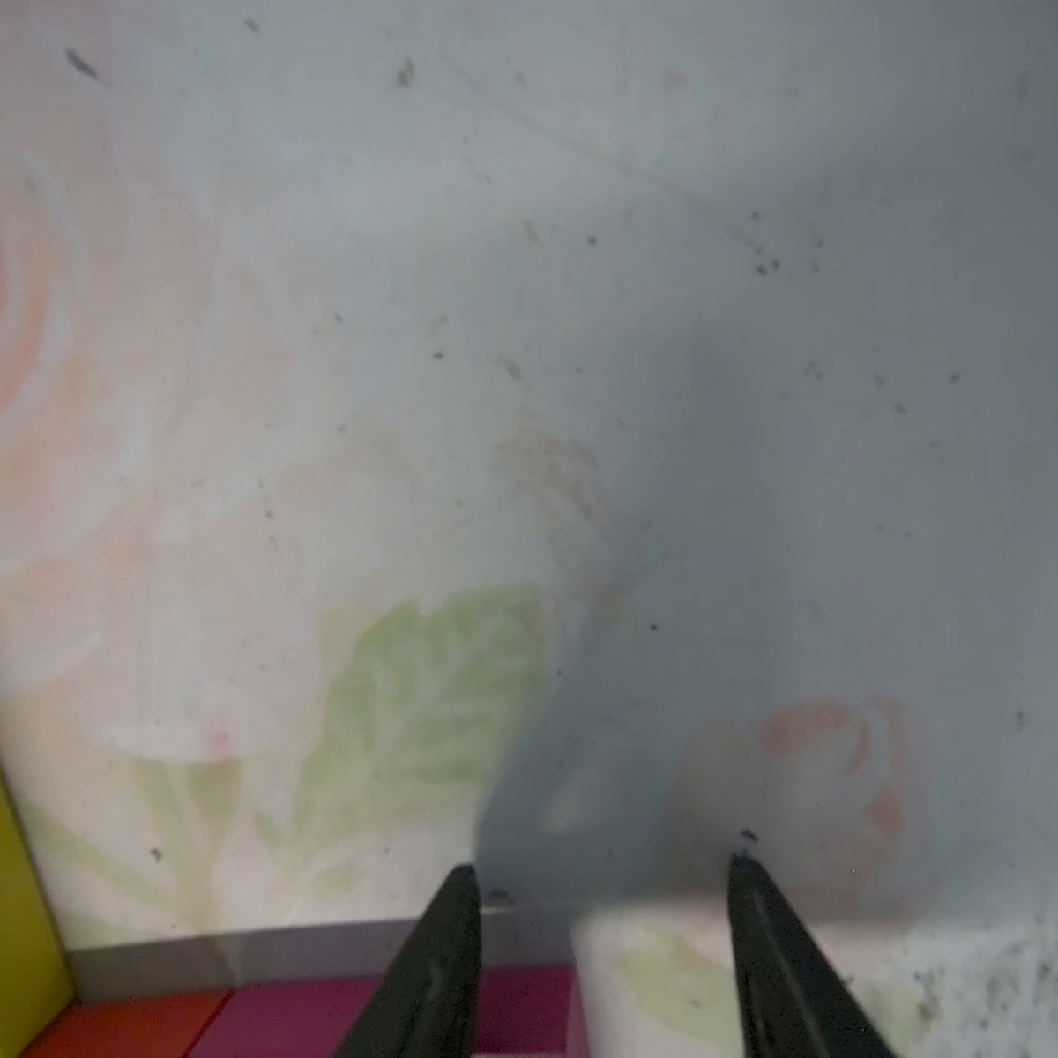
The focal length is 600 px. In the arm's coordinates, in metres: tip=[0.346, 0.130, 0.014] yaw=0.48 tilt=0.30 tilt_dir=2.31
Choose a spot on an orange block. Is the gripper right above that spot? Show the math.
Orange block: at (118, 1019)
Going straight down, the gripper lands at: (586, 872)
Gap right in the picture ≈ -0.080 m
Gap up in the picture ≈ -0.028 m
Picture right, in the arm's axes = (cos(yaw), sin(yaw)) = (cos(0.48), sin(0.48)) = (0.887, 0.462)
Picture up, in the arm's axes = (-sin(yaw), cos(yaw)) = (-0.462, 0.887)
Move = gap right × picture right + gap up × picture up = -0.080 × (0.887, 0.462) + (-0.028) × (-0.462, 0.887) = (-0.058, -0.062) m
Target = tip + move = (0.346, 0.130) + (-0.058, -0.062) = (0.288, 0.068) m
Distance to move = √((-0.058)² + (-0.062)²) = 0.085 m
Lined up (within 0.02 m)? 0.085 ≥ 0.02, so no
